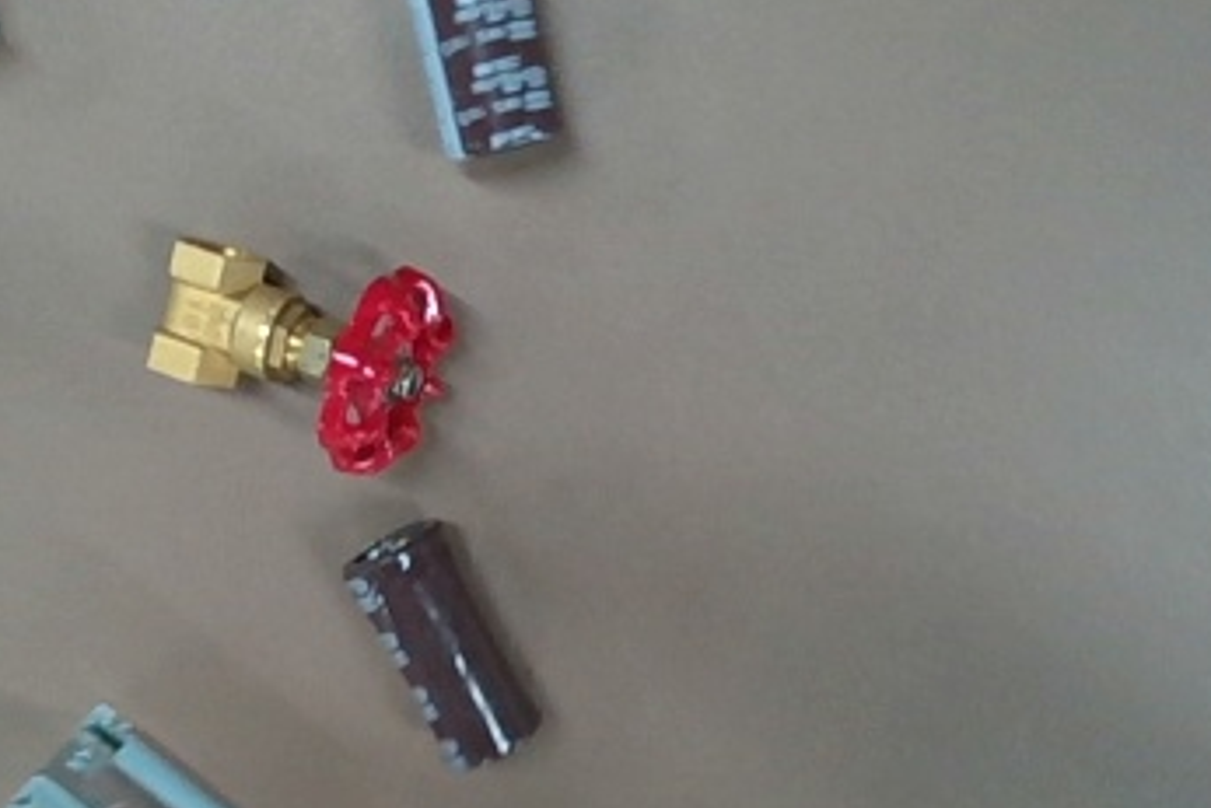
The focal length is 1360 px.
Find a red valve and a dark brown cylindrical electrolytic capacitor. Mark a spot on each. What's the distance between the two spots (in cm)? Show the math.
Red valve: at (379, 383), depth: about 31.8 cm
Dark brown cylindrical electrolytic capacitor: at (411, 585), depth: about 34.6 cm
Gap across the image: about 5.0 cm
Depth gap = 34.6 - 31.8 = 2.8 cm
Total distance = sqrt(gap across the image^2 + depth gap^2) = sqrt(5.0^2 + 2.8^2) = 5.7 cm
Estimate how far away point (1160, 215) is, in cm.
33.2
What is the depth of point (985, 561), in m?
0.36
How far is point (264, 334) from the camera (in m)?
0.34
